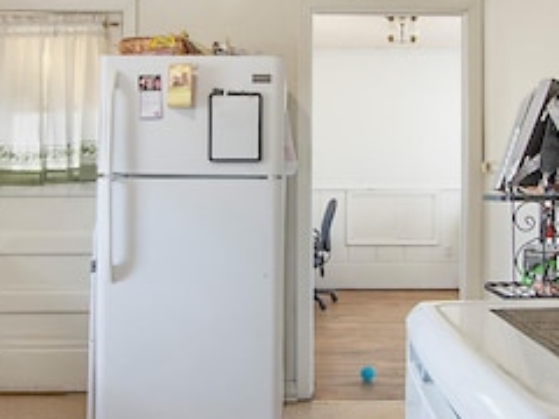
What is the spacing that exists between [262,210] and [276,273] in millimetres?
261

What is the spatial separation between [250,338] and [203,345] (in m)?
0.19

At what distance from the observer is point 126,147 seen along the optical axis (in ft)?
8.14

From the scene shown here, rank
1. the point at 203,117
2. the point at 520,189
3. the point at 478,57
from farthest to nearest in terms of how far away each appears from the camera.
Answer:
the point at 478,57 > the point at 203,117 > the point at 520,189

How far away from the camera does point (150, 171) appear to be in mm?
2493

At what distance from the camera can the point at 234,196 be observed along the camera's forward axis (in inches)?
98.6

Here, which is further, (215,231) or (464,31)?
(464,31)

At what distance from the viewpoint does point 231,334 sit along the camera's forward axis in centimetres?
253

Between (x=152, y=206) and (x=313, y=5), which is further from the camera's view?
(x=313, y=5)

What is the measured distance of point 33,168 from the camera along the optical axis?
320 centimetres

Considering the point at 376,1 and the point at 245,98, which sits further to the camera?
the point at 376,1

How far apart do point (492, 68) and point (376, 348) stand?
6.62 feet

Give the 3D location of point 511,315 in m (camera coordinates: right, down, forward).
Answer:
(0.40, 0.18, 1.09)

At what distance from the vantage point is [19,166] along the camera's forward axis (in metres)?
3.20

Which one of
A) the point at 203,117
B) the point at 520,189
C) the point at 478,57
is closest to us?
the point at 520,189

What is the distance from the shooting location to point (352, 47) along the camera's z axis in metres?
6.07

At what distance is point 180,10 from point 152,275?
1.46 m

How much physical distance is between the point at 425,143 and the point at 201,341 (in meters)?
4.20

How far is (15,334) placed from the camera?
10.8 feet

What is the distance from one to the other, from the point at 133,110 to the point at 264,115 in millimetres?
530

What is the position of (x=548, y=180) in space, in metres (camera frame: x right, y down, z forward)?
(0.83, -0.10, 1.89)

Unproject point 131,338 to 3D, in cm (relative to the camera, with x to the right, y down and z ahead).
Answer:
(-59, 51, 253)

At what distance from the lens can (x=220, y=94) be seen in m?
2.49
